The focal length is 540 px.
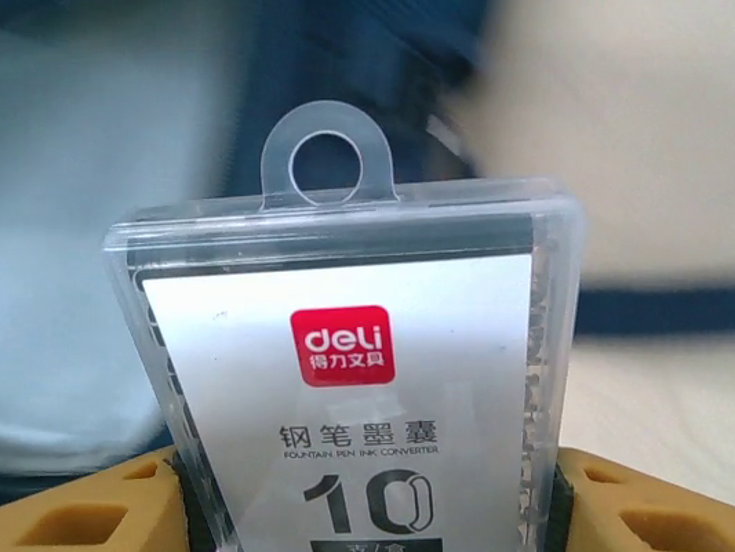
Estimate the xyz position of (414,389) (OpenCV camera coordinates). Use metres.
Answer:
(0.007, 0.017, 0.081)

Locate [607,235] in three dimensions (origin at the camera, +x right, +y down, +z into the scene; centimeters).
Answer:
(9.4, -1.6, 21.1)

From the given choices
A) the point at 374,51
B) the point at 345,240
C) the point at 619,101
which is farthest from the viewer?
the point at 619,101

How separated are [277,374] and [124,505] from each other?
1.03 inches

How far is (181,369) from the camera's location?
82 millimetres

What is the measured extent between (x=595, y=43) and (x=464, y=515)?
0.204m

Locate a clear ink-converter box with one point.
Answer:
[348, 366]

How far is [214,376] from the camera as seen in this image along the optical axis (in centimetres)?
8.2

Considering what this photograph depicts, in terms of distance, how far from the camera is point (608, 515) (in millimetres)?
68

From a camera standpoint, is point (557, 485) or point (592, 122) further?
point (592, 122)

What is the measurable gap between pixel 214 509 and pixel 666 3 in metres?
0.243

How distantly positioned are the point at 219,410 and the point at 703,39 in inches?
9.05

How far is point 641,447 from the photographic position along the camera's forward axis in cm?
19.8

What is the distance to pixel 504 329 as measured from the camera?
0.076m

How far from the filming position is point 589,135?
21.8 cm

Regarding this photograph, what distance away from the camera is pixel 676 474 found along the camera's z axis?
0.193 metres

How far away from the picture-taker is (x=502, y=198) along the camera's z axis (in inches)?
2.84

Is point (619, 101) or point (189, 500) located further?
point (619, 101)
